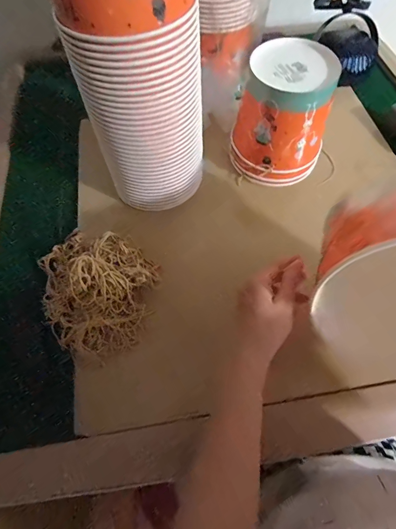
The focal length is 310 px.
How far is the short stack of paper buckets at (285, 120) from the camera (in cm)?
51.8
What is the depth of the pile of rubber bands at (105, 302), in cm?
45.2
